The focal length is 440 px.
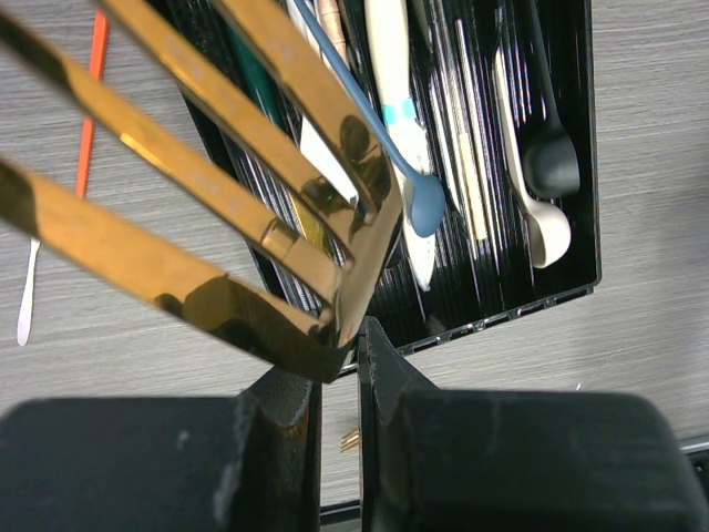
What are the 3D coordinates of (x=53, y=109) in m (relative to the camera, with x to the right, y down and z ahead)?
(-0.182, -0.096, 0.259)

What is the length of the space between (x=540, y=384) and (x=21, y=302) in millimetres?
429

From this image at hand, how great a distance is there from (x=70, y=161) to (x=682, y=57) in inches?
16.57

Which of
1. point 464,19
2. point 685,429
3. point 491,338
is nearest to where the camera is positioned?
point 464,19

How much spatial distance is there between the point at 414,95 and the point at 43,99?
22.5 cm

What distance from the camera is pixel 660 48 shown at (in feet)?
0.984

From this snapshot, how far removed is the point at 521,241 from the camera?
0.332m

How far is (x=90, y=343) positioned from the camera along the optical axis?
0.321 m

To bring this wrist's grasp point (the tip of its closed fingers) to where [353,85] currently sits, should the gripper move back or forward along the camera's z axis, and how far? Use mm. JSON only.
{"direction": "forward", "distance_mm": 103}

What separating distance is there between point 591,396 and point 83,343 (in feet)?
1.194

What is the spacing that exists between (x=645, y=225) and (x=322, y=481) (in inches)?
14.98

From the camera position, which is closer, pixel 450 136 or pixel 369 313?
pixel 450 136

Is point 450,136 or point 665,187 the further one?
point 665,187

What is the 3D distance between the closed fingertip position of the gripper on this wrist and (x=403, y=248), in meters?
0.174

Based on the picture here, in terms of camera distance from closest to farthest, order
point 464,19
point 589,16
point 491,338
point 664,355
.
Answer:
point 589,16 < point 464,19 < point 491,338 < point 664,355

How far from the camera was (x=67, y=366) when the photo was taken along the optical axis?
326 millimetres

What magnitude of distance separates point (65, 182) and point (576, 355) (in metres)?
0.431

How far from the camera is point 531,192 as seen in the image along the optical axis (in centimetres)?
29.7

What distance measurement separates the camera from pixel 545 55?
269mm

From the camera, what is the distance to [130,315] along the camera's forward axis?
318 millimetres

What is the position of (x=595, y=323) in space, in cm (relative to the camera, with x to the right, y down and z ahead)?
(21.5, 4.9, 38.7)

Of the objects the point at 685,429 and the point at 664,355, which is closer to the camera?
the point at 664,355

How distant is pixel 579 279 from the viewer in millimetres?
311

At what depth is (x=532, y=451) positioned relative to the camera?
0.032m

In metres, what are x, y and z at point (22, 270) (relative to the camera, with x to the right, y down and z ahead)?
(-0.227, 0.002, 0.293)

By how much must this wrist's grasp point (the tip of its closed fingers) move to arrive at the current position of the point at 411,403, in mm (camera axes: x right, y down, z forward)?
(8, -7, -113)

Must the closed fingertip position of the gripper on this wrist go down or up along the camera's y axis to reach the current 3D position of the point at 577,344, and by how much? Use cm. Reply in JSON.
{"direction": "down", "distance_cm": 5.1}
